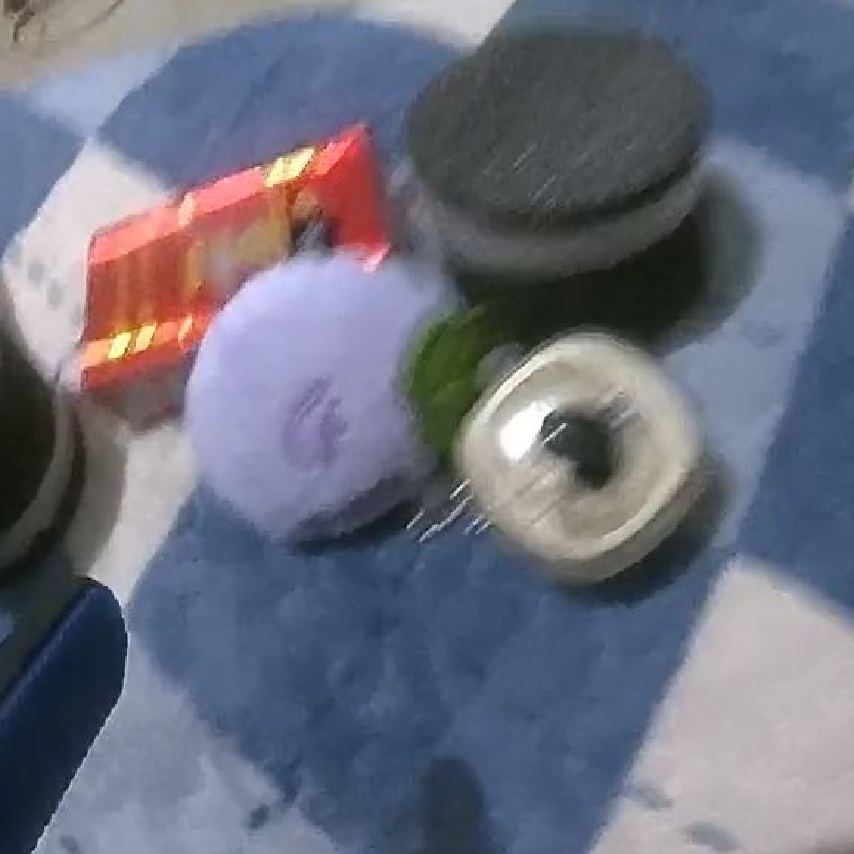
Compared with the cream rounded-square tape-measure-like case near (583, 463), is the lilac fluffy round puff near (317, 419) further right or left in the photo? left
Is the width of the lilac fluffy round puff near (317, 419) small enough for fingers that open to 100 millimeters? yes
